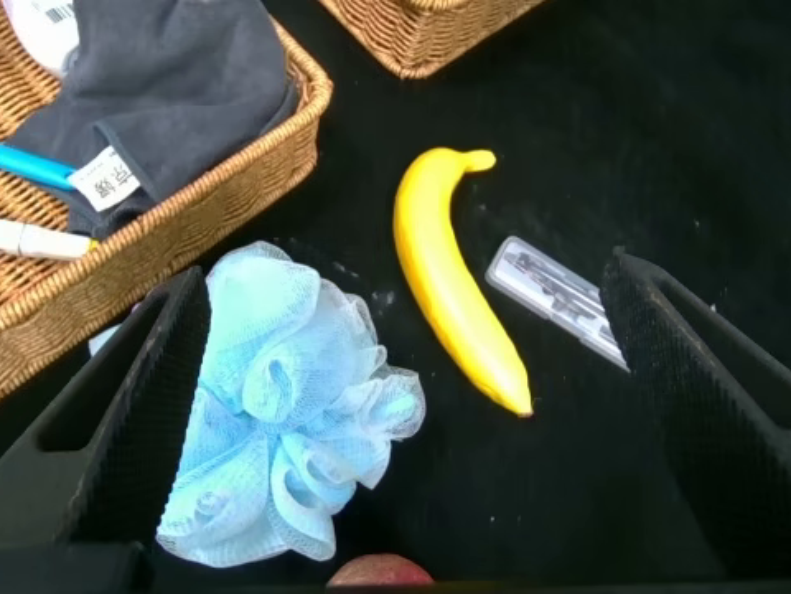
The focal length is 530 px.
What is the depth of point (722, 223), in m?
0.414
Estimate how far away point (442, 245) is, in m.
0.325
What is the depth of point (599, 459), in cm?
32.4
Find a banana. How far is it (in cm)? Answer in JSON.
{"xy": [468, 330], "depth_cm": 31.1}
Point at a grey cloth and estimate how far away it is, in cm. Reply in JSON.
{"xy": [177, 88], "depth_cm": 30.5}
